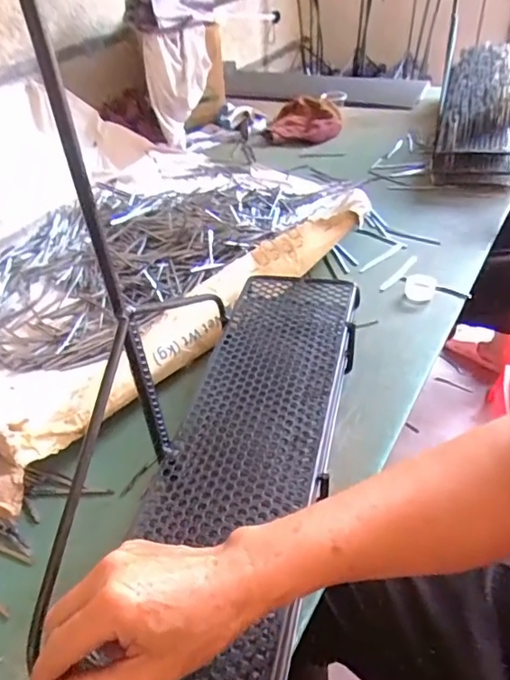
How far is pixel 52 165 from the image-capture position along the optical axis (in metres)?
1.216

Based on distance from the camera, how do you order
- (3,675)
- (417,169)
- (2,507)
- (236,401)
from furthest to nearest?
(417,169)
(236,401)
(2,507)
(3,675)

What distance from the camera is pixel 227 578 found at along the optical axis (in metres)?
0.281

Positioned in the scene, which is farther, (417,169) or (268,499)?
(417,169)

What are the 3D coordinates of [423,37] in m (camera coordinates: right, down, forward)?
(0.681, -1.224, 2.230)

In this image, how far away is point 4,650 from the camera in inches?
16.53

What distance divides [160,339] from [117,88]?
3.638 feet

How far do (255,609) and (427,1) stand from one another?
2.319 m

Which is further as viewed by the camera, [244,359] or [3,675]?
[244,359]

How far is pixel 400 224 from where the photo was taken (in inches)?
37.62

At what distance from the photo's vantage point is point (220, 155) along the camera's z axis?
130.2 centimetres

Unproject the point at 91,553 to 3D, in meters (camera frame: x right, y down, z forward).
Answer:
(-0.162, 0.211, 0.497)

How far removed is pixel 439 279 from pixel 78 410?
1.828 feet

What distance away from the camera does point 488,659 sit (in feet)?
1.397

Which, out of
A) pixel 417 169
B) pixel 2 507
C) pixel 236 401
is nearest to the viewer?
pixel 2 507

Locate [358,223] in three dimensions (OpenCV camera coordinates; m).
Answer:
(0.161, -0.181, 0.838)

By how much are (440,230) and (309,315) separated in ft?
1.299

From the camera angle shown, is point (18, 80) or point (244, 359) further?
point (18, 80)

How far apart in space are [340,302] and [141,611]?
0.498 m

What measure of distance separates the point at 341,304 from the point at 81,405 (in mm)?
346

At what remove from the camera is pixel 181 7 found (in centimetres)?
126.4

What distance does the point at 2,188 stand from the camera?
115.0cm

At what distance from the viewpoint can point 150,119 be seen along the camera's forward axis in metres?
1.433
